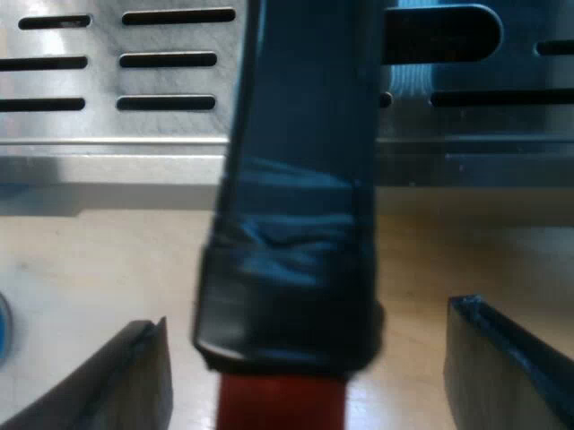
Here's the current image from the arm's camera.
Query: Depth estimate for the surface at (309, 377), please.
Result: 7.7 cm.
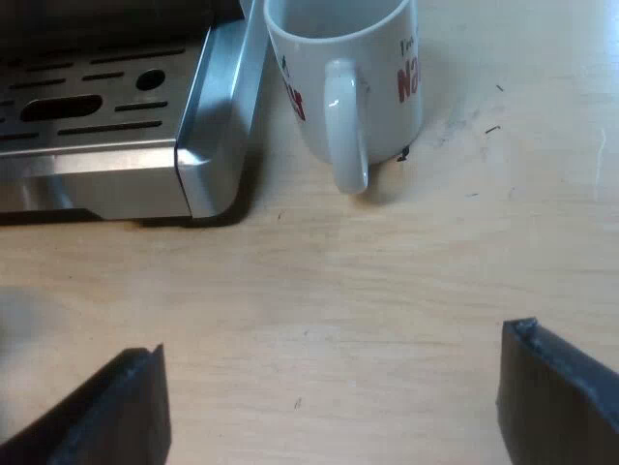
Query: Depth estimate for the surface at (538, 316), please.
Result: 29.1 cm.
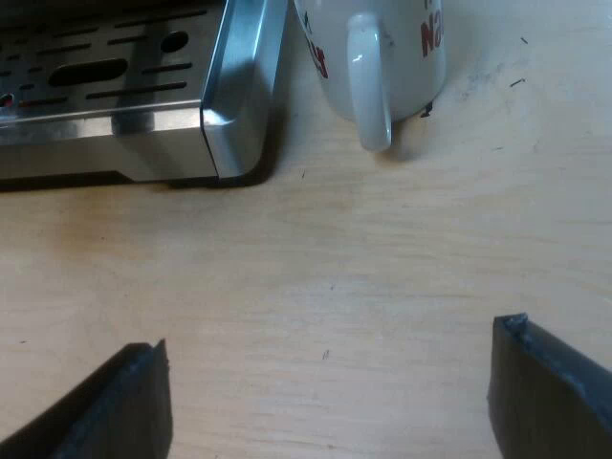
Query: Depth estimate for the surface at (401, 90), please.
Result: 34.4 cm.
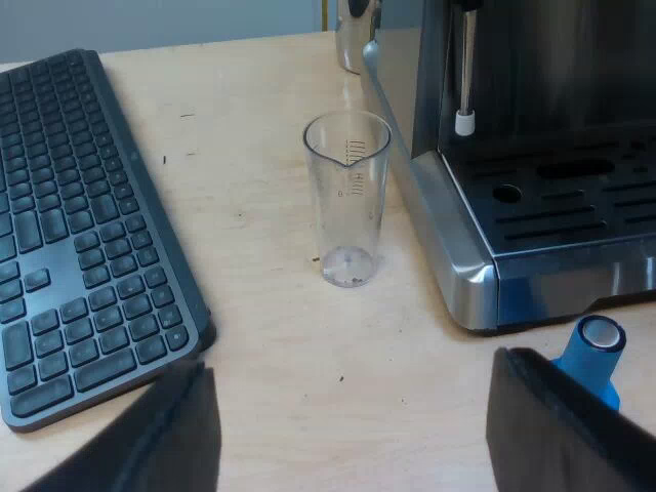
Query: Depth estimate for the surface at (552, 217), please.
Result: 39.9 cm.
